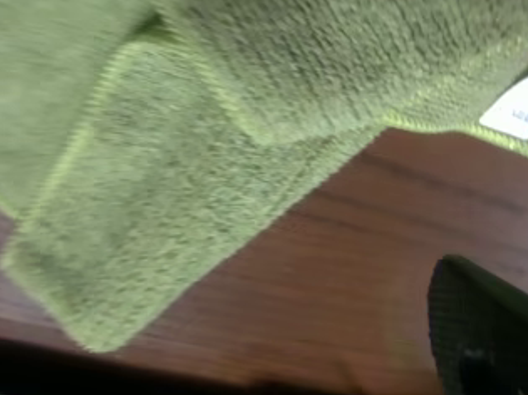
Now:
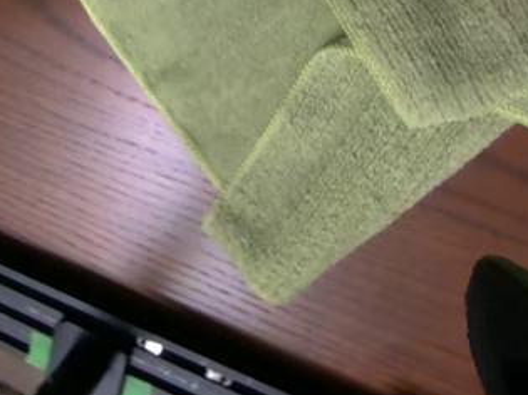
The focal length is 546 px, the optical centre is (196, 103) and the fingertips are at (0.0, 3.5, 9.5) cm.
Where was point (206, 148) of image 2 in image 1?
out of view
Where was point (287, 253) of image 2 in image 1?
[114, 301]
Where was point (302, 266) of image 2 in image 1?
[136, 314]
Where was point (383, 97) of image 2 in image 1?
[224, 110]
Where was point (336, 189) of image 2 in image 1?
[169, 224]
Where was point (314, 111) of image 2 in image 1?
[130, 120]
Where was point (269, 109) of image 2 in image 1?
[67, 117]
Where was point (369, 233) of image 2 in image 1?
[216, 264]
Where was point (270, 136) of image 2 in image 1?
[74, 155]
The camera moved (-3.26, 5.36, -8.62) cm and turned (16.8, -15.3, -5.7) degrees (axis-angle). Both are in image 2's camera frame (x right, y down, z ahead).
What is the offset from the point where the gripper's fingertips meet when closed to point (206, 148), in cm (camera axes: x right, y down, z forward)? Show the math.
In image 1: out of view, so can't triangulate
Depth ≈ 27.6 cm
Right of the camera = (x - centre x) * depth / focal length = (206 - 196) * 27.6 / 546 = 0.5 cm
Down from the camera = (y - centre y) * depth / focal length = (148 - 103) * 27.6 / 546 = 2.3 cm
From the fingertips = (right, down, depth) - fingertips = (0.5, 2.3, 27.6) - (0.0, 3.5, 9.5) = (0.5, -1.2, 18.1) cm
Would the fingertips close on that exact spot? no
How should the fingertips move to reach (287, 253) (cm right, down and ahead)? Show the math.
In image 1: (114, 301)
Lens distortion: small
Corrected for the turn = (114, 301) rotated by (-16.8, 15.3, 5.7) degrees = (229, 504)
Disparity in y = 504 - 253 = 251 px
Pixels from centre = 504 - 103 = 401 px
Depth = (focal length * move down - pixels from centre * move ahead) / disparity = (546 * 5.36 - 401 * (-8.62)) / 251 = (2926.56 - (-3456.62)) / 251 = 6383.18 / 251 = 25.4 cm
Right of the camera = (x - centre x) * depth / focal length = (287 - 196) * 25.4 / 546 = 4.2 cm
Down from the camera = (y - centre y) * depth / focal length = (253 - 103) * 25.4 / 546 = 7.0 cm
From the fingertips = (right, down, depth) - fingertips = (4.2, 7.0, 25.4) - (0.0, 3.5, 9.5) = (4.2, 3.5, 15.9) cm
Would the fingertips close on that exact spot? no
